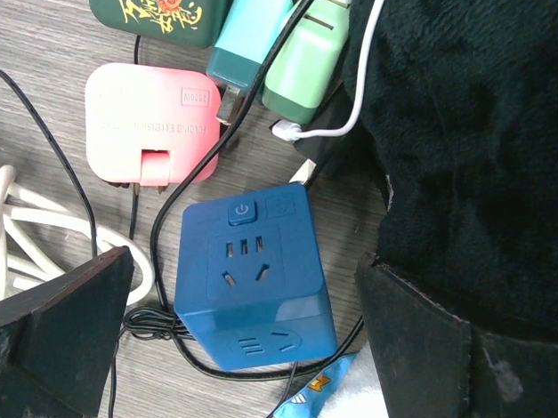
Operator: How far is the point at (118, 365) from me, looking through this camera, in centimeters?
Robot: 23.4 cm.
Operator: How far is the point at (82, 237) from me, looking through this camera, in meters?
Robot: 0.224 m.
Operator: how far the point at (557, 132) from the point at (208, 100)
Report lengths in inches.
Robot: 5.8 in.
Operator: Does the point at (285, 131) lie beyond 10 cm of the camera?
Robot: Yes.
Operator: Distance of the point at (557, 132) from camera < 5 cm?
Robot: No.
